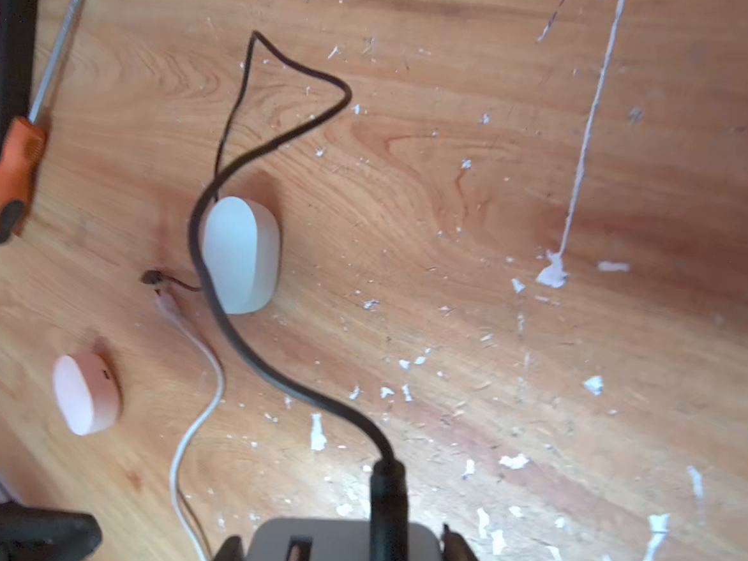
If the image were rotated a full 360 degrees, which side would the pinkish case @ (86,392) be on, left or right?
left
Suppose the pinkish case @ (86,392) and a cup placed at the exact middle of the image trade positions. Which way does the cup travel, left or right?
left
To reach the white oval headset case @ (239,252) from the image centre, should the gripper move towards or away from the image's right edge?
away from
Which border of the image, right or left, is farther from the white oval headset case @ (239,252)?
right
